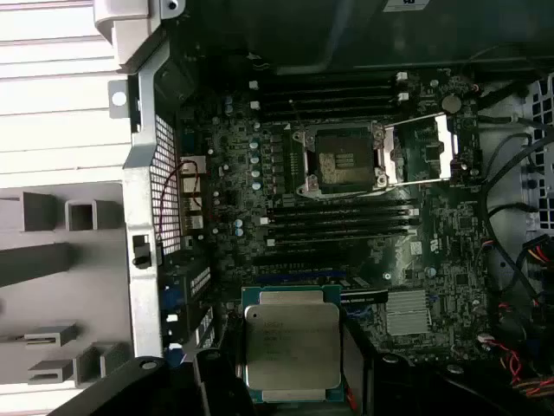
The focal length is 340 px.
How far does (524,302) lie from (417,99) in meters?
0.237

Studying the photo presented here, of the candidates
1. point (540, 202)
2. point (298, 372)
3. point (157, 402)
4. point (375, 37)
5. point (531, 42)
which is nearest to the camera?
point (157, 402)

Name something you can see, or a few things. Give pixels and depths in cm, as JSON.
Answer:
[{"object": "memory sticks", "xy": [338, 221], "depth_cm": 35.4}, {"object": "motherboard", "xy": [227, 165], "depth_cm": 34.4}, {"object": "socket", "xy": [340, 160], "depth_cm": 35.3}, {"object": "cpu", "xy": [292, 347], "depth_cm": 15.3}]

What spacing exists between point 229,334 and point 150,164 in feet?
0.381

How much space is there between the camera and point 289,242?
35.3 cm

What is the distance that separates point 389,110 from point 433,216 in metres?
0.119

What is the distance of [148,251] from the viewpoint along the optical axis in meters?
0.203

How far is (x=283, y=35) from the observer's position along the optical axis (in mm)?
285

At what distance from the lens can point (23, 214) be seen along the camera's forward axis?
32.3 centimetres

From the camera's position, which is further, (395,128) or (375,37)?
(395,128)

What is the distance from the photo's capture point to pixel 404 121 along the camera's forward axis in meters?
0.329

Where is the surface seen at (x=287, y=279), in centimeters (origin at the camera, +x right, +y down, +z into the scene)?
(1.3, 6.6, 35.2)

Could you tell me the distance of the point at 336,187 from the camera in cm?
35.5

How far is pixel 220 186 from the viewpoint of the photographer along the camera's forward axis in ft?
1.167

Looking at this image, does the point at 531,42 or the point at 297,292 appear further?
the point at 531,42

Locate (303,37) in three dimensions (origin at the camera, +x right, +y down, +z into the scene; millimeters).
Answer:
(24, -150, 290)

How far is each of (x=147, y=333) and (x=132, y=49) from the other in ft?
0.559

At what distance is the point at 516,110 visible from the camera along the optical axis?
1.235 ft
